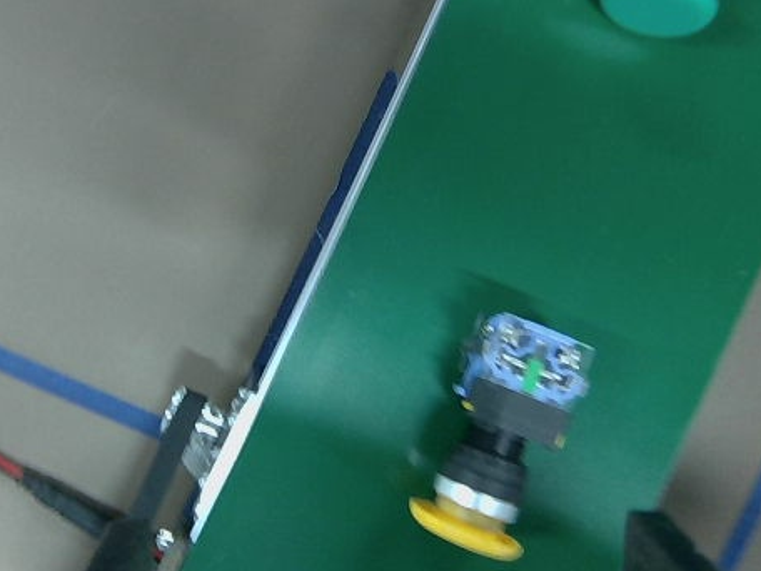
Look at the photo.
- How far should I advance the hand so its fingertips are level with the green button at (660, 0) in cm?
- 13.0 cm
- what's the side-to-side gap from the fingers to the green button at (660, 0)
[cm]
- right by 10.6 cm
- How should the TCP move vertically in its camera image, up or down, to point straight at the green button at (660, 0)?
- up
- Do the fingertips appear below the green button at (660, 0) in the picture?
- yes
